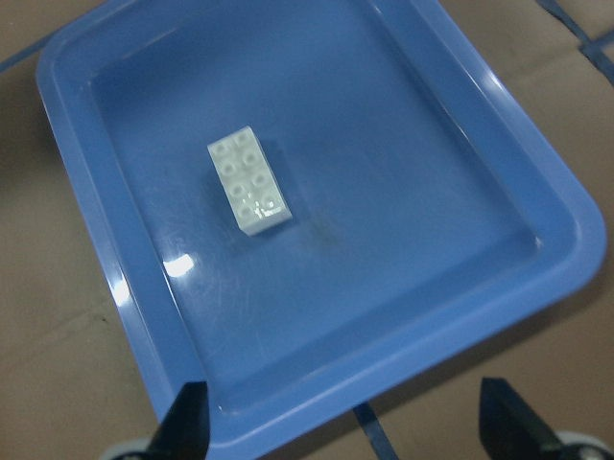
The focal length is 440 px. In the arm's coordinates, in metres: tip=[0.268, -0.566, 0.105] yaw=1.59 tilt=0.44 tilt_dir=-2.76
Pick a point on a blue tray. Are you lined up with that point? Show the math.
Blue tray: at (442, 224)
Going straight down, the gripper lands at: (357, 387)
Offset right in the image ~ 0.055 m
Offset up in the image ~ 0.094 m
Image right, in the arm's axes = (cos(yaw), sin(yaw)) = (cos(1.59), sin(1.59)) = (-0.019, 1.000)
Image up, in the arm's axes = (-sin(yaw), cos(yaw)) = (-1.000, -0.019)
Move = offset right * image right + offset up * image up = 0.055 * (-0.019, 1.000) + 0.094 * (-1.000, -0.019) = (-0.095, 0.053) m
Target = tip + move = (0.268, -0.566) + (-0.095, 0.053) = (0.173, -0.513) m
Distance to move = sqrt((-0.095)**2 + 0.053**2) = 0.109 m
Lined up (within 0.02 m)? 0.109 >= 0.02, so no
